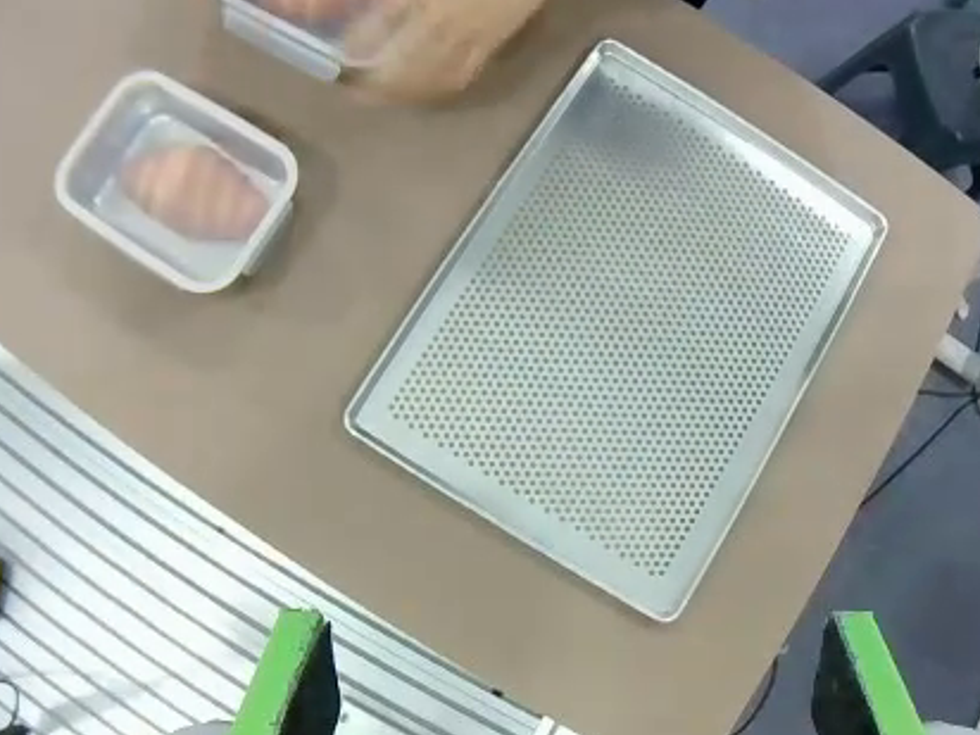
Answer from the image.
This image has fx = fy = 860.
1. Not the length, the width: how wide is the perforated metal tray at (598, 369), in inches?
Somewhere near 12.1 in.
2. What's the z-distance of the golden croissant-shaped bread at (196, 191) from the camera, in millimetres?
The depth is 627 mm.
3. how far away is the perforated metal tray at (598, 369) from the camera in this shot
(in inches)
Around 27.2 in.
